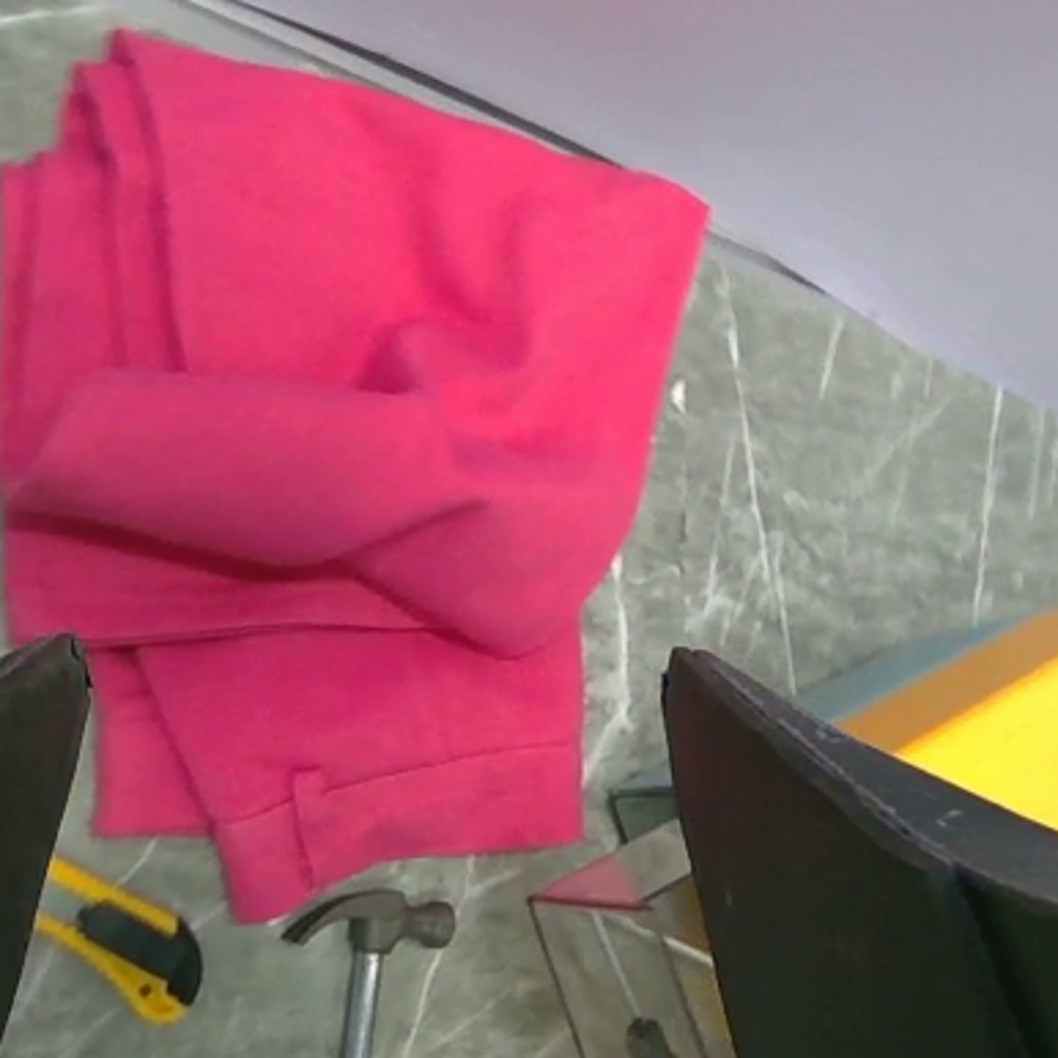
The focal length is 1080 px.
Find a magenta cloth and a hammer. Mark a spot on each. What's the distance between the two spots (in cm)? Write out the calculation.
Magenta cloth: pixel (338, 335), depth ≈ 43.9 cm
Hammer: pixel (379, 919), depth ≈ 40.1 cm
Offset in the image plane ≈ 22.6 cm
Depth offset = 43.9 − 40.1 = 3.8 cm
Straight-line distance = √(offset in the image plane² + depth offset²) = √(22.6² + 3.8²) = 22.9 cm
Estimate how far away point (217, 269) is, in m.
0.409
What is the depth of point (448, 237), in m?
0.459
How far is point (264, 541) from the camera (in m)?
0.367
